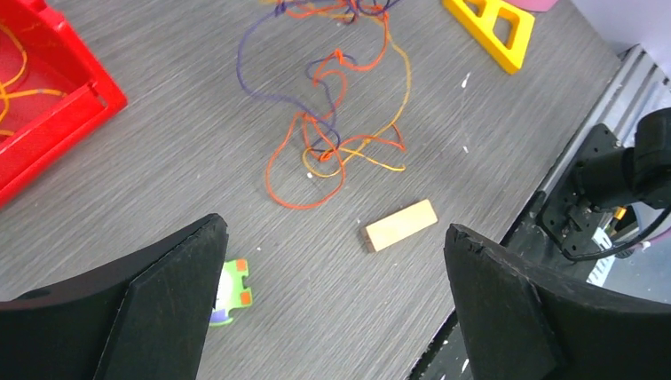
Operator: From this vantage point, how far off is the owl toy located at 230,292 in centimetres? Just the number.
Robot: 29.0
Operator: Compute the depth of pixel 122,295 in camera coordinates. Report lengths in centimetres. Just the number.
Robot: 7.9
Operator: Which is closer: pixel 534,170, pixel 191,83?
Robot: pixel 191,83
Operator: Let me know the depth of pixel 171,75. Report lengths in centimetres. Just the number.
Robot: 33.2
